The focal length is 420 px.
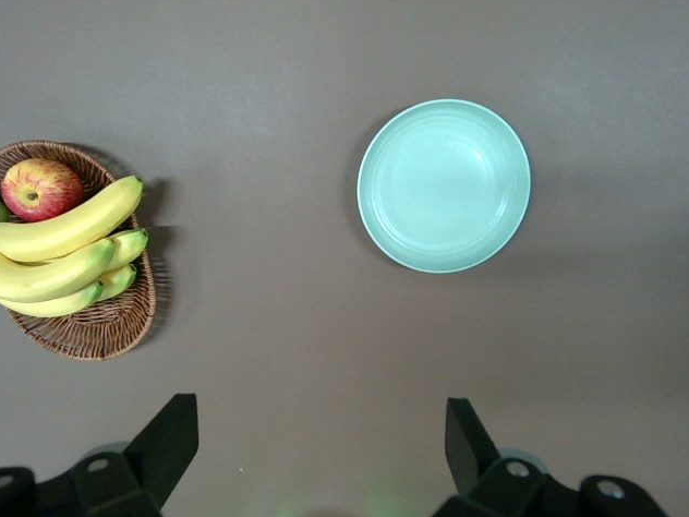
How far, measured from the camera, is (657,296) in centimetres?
53.1

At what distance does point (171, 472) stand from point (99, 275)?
41.5cm

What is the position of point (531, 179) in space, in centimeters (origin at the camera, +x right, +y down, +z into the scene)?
(22.3, -9.4, 50.1)

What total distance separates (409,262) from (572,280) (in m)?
0.213

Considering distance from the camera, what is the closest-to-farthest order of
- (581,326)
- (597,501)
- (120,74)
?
(597,501), (120,74), (581,326)

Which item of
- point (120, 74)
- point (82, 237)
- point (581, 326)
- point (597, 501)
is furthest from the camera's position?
point (581, 326)

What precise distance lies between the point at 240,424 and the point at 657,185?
629mm

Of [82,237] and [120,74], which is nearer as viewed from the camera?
[82,237]

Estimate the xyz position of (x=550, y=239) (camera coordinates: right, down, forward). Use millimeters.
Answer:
(254, -24, 518)

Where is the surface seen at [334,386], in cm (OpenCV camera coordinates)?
(-1.4, 17.8, 58.7)

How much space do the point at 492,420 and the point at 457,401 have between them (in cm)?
50.8

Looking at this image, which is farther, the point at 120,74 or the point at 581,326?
the point at 581,326

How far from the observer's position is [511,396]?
57.7cm

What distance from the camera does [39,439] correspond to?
63.2 centimetres

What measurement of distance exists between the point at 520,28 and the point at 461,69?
74 mm

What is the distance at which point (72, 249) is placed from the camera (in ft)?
1.515

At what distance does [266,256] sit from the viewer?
0.541 metres

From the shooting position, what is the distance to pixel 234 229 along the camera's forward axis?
1.752ft

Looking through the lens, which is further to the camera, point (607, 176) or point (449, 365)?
point (449, 365)

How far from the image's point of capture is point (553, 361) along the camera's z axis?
0.560 m

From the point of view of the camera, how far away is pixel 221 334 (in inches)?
22.57

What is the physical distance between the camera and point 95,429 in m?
0.624

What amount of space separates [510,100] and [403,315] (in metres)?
0.288
